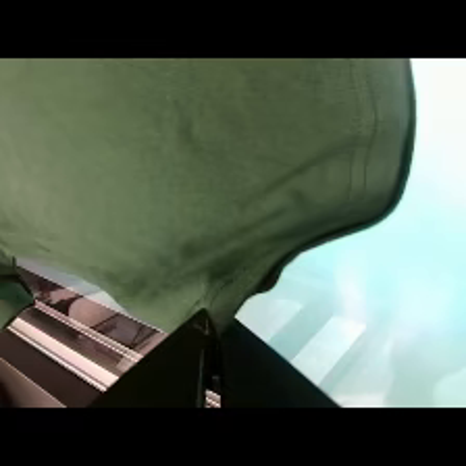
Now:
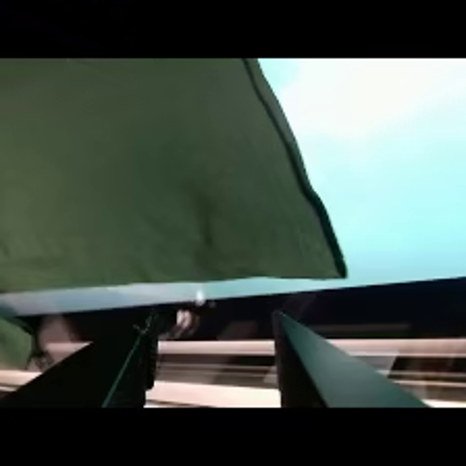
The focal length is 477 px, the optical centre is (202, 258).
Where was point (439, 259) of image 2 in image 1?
out of view
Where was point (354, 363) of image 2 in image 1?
on the gripper
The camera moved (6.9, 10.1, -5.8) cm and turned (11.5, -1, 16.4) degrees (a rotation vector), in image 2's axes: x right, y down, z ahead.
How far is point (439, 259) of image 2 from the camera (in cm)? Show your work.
In image 1: out of view, so can't triangulate
Estimated depth: about 25.2 cm
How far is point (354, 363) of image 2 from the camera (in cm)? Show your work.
In image 1: it moves with the camera, so can't triangulate
Estimated depth: about 12.2 cm
